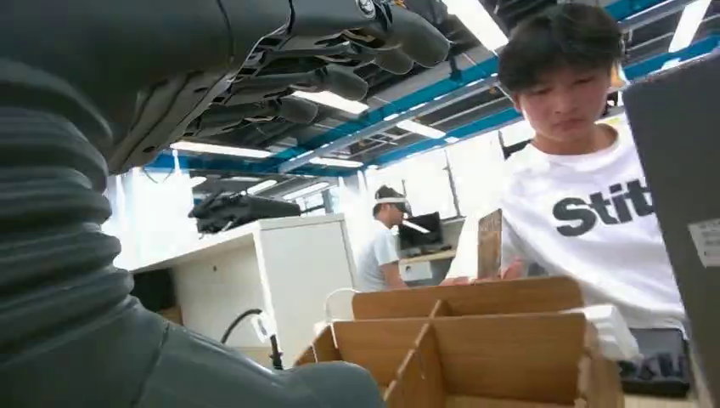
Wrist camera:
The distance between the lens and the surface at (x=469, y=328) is 0.237 metres.
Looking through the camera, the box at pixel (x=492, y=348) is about 0.230 metres away.
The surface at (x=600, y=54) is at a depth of 0.546 metres.
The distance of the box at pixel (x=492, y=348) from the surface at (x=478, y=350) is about 0.010 metres.
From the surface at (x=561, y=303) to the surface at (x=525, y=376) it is 0.050 metres.
